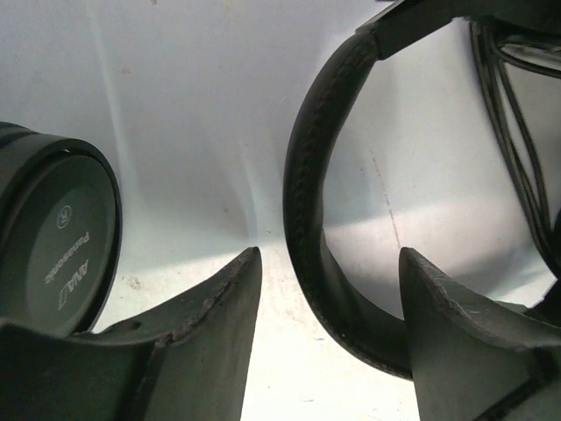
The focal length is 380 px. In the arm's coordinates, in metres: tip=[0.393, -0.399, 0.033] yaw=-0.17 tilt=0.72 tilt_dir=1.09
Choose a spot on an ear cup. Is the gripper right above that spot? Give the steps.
Ear cup: at (41, 197)
Going straight down, the gripper lands at: (331, 256)
Gap right in the picture ≈ -0.081 m
Gap up in the picture ≈ 0.033 m
Picture right, in the arm's axes = (cos(yaw), sin(yaw)) = (cos(-0.17), sin(-0.17)) = (0.986, -0.169)
Picture up, in the arm's axes = (-sin(yaw), cos(yaw)) = (0.169, 0.986)
Move = gap right × picture right + gap up × picture up = -0.081 × (0.986, -0.169) + 0.033 × (0.169, 0.986) = (-0.074, 0.046) m
New position = tip + move = (0.393, -0.399) + (-0.074, 0.046) = (0.319, -0.353) m
Distance to move = √((-0.074)² + 0.046²) = 0.087 m
Lined up (within 0.02 m)? 0.087 ≥ 0.02, so no
